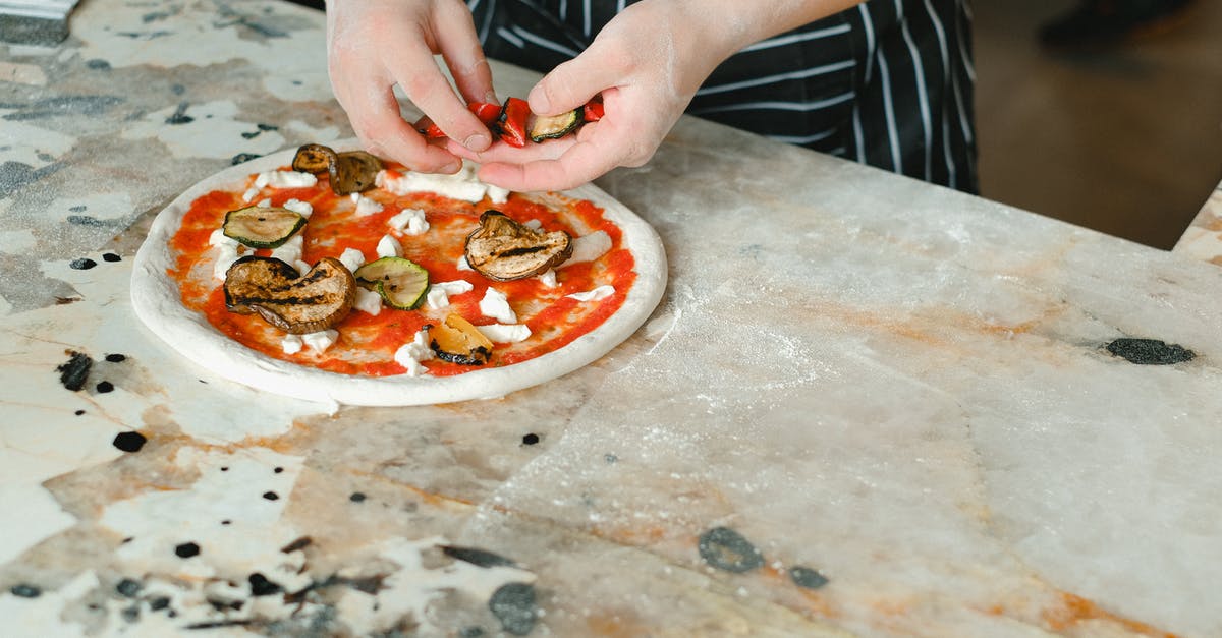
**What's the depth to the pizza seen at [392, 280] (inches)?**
About 37.7 inches

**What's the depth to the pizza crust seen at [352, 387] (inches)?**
About 34.9 inches

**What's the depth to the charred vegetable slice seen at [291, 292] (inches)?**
About 36.4 inches

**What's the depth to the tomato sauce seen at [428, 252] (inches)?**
About 39.5 inches

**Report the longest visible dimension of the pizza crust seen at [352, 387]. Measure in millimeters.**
About 277 millimeters

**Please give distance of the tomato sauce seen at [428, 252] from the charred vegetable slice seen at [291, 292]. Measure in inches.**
About 4.2 inches

